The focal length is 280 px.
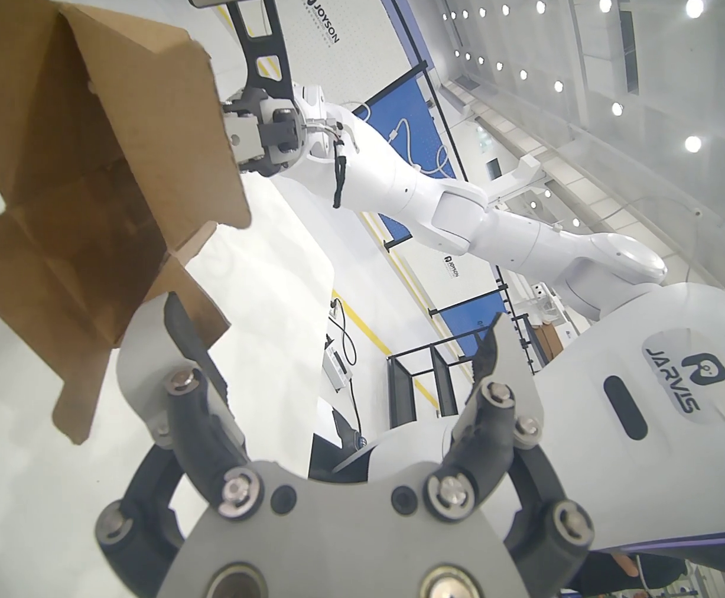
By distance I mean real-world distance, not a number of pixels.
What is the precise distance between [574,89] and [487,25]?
2.095 meters

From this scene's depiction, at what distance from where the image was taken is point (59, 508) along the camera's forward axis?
16.5 cm

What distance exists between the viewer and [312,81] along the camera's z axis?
8.044 ft

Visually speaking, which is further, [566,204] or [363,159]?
[566,204]

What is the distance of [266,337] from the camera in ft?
1.418

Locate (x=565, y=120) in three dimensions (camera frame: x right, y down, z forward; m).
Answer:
(3.338, -2.927, 4.583)

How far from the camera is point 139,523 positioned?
0.194 feet

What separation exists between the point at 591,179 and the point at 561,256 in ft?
18.244

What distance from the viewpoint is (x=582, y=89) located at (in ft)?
12.914

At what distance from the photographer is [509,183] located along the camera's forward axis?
17.123ft

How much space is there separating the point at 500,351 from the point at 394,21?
117.72 inches

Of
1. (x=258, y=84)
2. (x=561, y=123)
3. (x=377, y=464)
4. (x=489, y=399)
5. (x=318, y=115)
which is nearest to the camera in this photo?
(x=489, y=399)

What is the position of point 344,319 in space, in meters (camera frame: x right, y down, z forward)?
(-0.129, 0.148, 1.992)

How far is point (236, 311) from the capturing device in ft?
1.290

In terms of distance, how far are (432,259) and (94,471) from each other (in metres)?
3.725

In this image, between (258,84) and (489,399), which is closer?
(489,399)

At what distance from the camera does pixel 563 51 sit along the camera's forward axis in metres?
3.822

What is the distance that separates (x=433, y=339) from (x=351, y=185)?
12.031 ft

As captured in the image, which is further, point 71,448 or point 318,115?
point 318,115

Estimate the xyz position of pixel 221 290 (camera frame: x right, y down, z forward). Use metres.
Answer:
(-0.196, -0.012, 0.383)

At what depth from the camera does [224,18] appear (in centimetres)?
202.1

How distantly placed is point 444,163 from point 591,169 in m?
3.300

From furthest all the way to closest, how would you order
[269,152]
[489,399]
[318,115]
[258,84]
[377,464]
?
[377,464] → [318,115] → [258,84] → [269,152] → [489,399]
